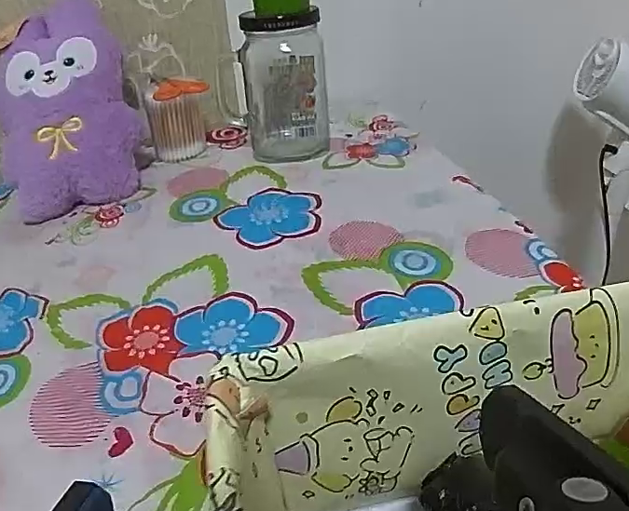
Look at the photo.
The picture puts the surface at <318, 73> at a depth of 50 centimeters.
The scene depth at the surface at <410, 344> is 17 centimeters.
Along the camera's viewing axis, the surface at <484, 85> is 72 centimeters out.
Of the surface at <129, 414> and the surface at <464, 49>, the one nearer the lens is the surface at <129, 414>.
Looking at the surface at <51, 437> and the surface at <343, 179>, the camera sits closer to the surface at <51, 437>.
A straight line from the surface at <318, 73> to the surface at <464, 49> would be 28 centimeters long.
